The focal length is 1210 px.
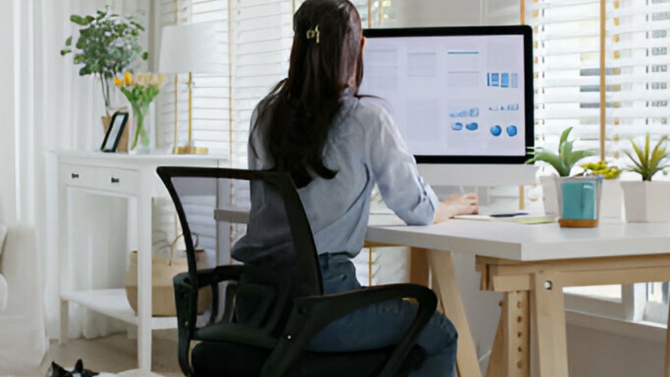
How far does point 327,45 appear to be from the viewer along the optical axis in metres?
2.55

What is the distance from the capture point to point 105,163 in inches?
181

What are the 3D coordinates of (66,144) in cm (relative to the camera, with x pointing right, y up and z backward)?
(-117, 19, -525)

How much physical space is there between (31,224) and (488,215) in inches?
87.5

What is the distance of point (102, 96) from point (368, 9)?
69.9 inches

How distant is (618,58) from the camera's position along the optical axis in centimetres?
316

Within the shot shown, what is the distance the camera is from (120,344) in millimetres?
5098

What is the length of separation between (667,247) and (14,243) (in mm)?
2630

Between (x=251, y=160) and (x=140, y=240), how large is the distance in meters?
1.89

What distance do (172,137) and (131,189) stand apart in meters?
0.88

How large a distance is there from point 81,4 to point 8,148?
713 mm

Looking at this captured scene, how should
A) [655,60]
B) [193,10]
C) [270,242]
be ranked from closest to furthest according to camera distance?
[270,242] → [655,60] → [193,10]

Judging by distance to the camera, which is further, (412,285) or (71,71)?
(71,71)

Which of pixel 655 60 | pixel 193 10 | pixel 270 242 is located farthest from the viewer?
pixel 193 10

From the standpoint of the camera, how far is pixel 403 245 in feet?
8.40

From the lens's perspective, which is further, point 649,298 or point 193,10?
point 193,10

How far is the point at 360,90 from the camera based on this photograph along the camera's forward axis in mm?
3186

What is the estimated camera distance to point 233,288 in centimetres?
252

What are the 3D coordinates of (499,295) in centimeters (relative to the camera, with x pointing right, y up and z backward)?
(47, -31, -350)

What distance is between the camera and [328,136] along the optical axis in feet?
8.12

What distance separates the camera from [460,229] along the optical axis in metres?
2.58

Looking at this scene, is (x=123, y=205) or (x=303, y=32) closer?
(x=303, y=32)

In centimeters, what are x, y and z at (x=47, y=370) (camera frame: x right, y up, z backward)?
(-103, -65, -436)
